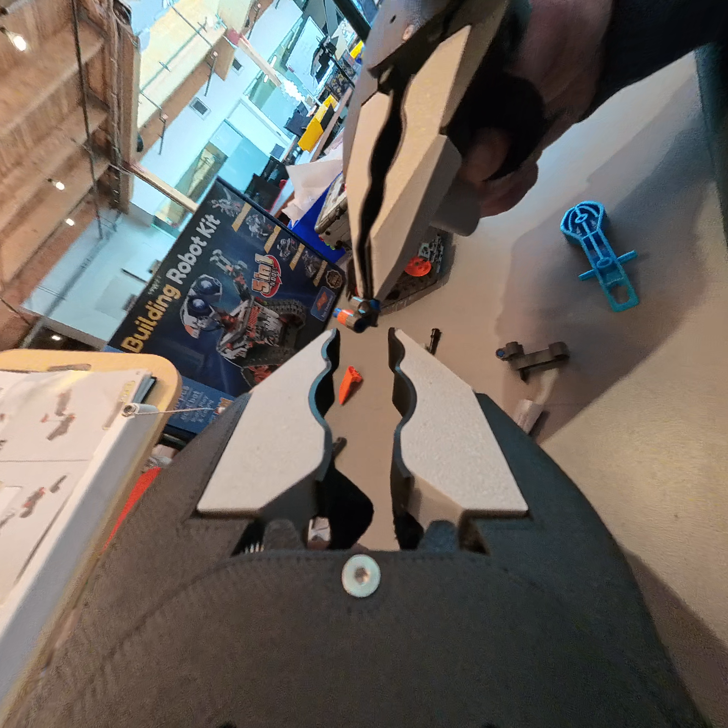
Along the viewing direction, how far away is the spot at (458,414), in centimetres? 8.6 cm
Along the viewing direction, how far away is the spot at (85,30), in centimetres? 352.8 cm
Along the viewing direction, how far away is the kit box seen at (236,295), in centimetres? 41.2 cm
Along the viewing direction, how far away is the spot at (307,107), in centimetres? 414.1 cm
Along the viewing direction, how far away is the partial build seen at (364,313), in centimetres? 13.8 cm
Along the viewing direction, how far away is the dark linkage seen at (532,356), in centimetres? 19.3 cm
